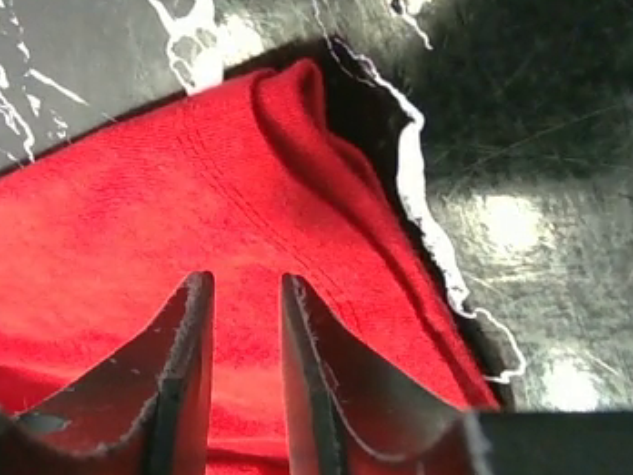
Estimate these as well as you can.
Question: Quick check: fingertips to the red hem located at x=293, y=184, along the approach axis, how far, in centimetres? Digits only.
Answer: 1.7

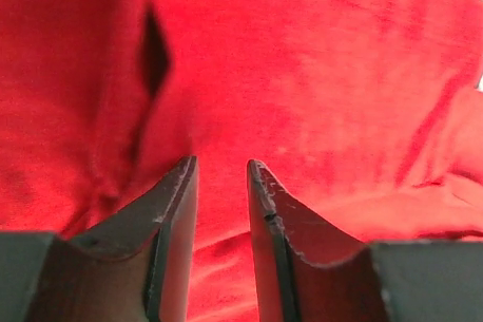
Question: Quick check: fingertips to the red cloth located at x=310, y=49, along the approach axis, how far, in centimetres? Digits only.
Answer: 4.4

